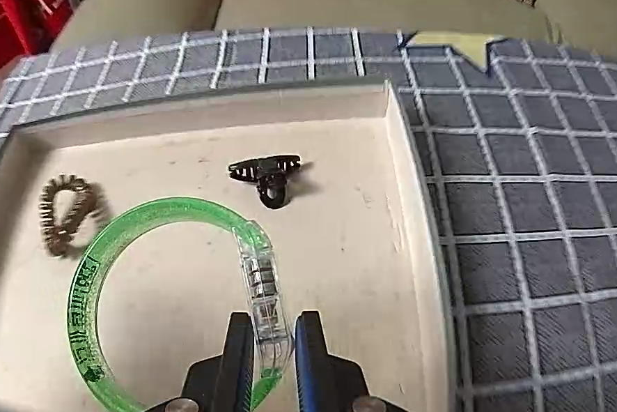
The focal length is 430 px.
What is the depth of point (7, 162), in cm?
28.8
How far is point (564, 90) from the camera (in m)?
0.282
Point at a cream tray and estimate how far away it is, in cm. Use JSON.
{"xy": [407, 189], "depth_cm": 23.5}
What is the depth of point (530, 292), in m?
0.203
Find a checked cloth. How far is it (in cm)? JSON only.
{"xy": [595, 266], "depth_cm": 20.2}
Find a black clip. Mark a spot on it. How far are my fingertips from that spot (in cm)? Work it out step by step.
Where the fingertips would meet: at (274, 337), depth ≈ 12.9 cm
Black clip: at (264, 172), depth ≈ 24.9 cm
Ahead = object depth - fingertip depth = 24.9 - 12.9 = 12.0 cm
Right of the fingertips ≈ -0.5 cm
Down from the fingertips ≈ -6.3 cm
Straight-line distance = √(ahead² + right² + down²) = √(12.0² + (-0.5)² + (-6.3)²) = 13.6 cm
